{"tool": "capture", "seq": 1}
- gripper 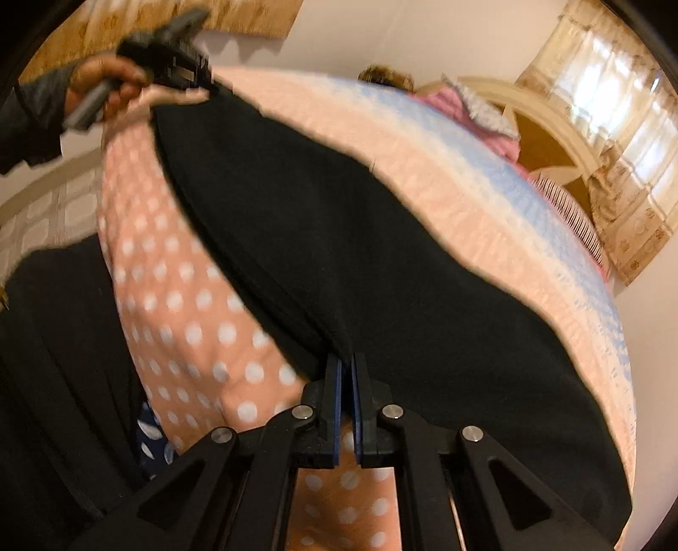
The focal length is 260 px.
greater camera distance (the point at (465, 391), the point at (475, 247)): The point at (475, 247)
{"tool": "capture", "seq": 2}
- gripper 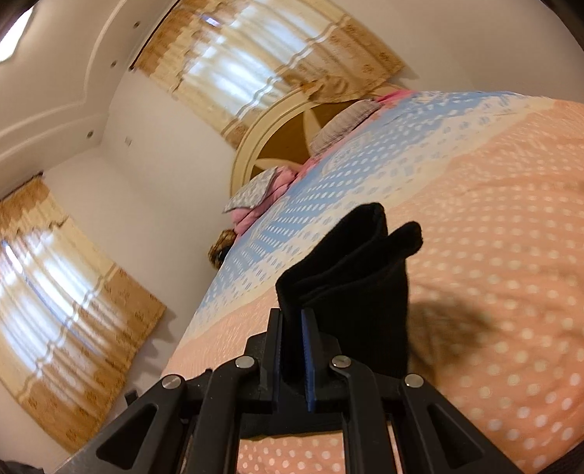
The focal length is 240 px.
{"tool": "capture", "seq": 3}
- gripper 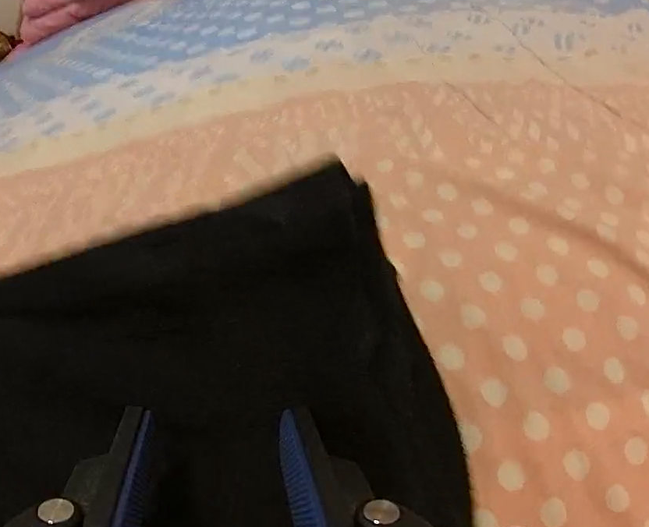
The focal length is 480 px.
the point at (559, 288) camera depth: 16.7 cm
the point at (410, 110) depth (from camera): 30.9 cm
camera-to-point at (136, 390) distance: 15.0 cm
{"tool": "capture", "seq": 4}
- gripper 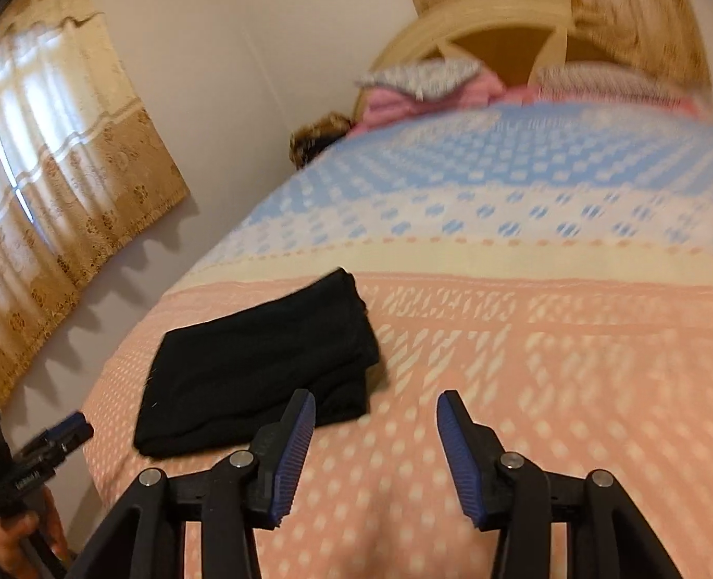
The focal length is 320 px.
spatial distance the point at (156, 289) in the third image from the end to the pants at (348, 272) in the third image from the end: 209.3 cm
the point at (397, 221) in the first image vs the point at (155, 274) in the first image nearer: The point at (155, 274) in the first image
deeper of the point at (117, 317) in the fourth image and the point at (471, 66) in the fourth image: The point at (117, 317) in the fourth image
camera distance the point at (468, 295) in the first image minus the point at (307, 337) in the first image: 4.8 cm
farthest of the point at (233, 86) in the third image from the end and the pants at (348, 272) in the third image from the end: The point at (233, 86) in the third image from the end
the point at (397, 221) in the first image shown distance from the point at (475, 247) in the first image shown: 12.5 cm
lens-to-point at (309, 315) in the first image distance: 13.0 cm
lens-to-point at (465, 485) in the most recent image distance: 7.0 cm
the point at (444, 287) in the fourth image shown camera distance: 30.1 cm
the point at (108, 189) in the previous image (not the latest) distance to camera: 32.7 cm
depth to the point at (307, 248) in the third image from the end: 58.7 cm
